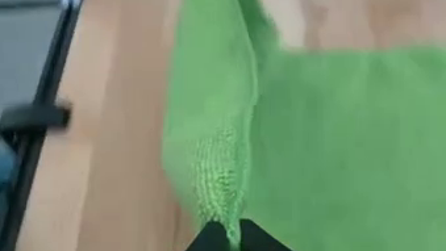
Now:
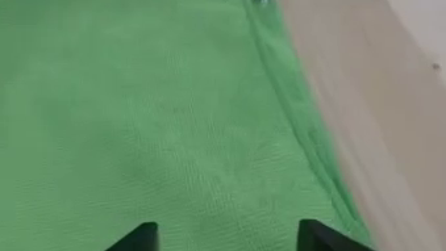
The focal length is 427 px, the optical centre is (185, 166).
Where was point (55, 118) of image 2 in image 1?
[301, 145]
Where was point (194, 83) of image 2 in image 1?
[407, 129]
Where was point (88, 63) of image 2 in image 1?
[320, 102]
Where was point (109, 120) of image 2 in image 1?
[343, 151]
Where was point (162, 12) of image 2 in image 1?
[374, 64]
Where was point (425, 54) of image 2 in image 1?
out of view
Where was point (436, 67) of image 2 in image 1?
out of view
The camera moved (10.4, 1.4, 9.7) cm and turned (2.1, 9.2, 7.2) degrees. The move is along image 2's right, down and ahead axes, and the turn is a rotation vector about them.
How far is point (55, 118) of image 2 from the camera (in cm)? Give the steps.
Same point in image 1: (301, 145)
Lens distortion: small
Without the rotation = (301, 145) rotated by (-2.1, -9.2, -7.2) degrees = (227, 151)
Parallax in x = 227 - 55 = 172 px
Pixels from centre = 227 - 185 = 42 px
Depth = (focal length × move right - pixels from centre × move ahead) / parallax = (427 × 10.4 - 42 × 9.7) / 172 = (4440.8 - 407.4) / 172 = 4033.4 / 172 = 23.4 cm
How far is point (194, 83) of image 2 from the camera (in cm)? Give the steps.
Same point in image 1: (407, 129)
Lens distortion: small
Without the rotation = (407, 129) rotated by (-2.1, -9.2, -7.2) degrees = (321, 125)
Parallax in x = 321 - 194 = 127 px
Pixels from centre = 321 - 185 = 136 px
Depth = (focal length × move right - pixels from centre × move ahead) / parallax = (427 × 10.4 - 136 × 9.7) / 127 = (4440.8 - 1319.2) / 127 = 3121.6 / 127 = 24.6 cm
